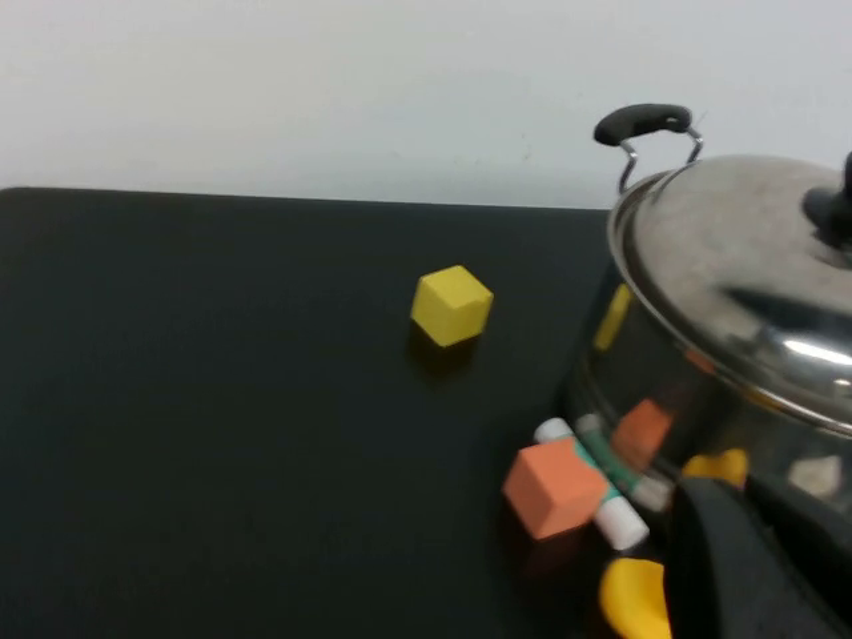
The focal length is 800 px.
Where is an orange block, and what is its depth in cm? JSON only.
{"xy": [554, 491], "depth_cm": 42.2}
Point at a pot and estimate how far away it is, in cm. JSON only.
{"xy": [711, 369], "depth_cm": 38.6}
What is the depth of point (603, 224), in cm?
72.2
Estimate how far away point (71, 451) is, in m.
0.425
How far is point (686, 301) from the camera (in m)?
0.393
